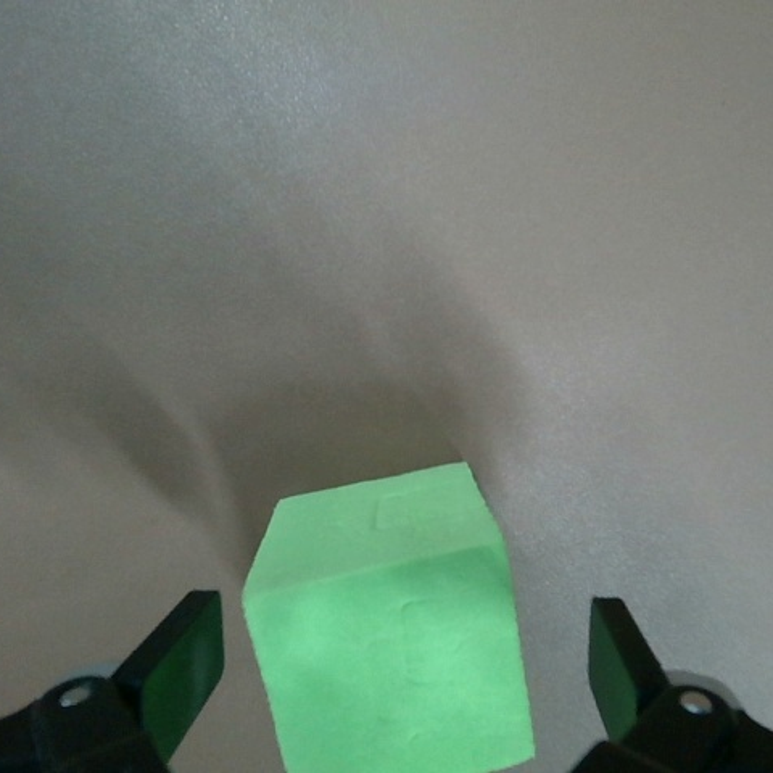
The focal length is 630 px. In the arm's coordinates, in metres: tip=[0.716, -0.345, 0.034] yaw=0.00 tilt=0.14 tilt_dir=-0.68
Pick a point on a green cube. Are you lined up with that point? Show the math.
Green cube: pixel (385, 636)
Where the gripper would land: (407, 629)
Error right in the picture ≈ -0.006 m
Error up in the picture ≈ 0.011 m
Picture right, in the arm's axes = (cos(yaw), sin(yaw)) = (cos(0.00), sin(0.00)) = (1.000, 0.000)
Picture up, in the arm's axes = (-sin(yaw), cos(yaw)) = (0.000, 1.000)
Move = error right * picture right + error up * picture up = -0.006 * (1.000, 0.000) + 0.011 * (0.000, 1.000) = (-0.006, 0.011) m
Target = tip + move = (0.716, -0.345) + (-0.006, 0.011) = (0.710, -0.334) m
Distance to move = sqrt((-0.006)^2 + 0.011^2) = 0.013 m
Lined up (within 0.02 m)? 0.013 < 0.02, so yes
